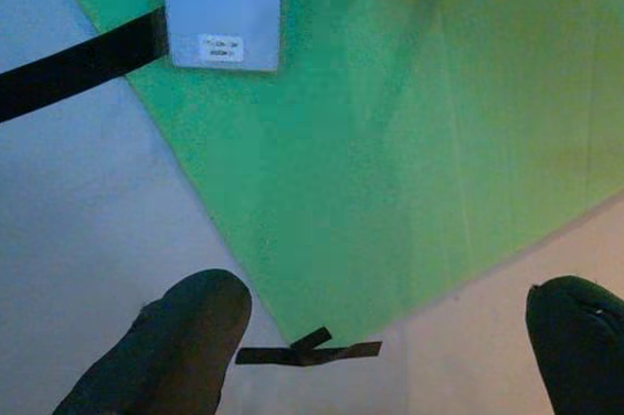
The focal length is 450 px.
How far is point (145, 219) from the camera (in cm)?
24.1
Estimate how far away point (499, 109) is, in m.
0.298
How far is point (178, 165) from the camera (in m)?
0.233
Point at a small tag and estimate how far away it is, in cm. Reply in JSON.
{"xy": [219, 48], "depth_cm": 20.7}
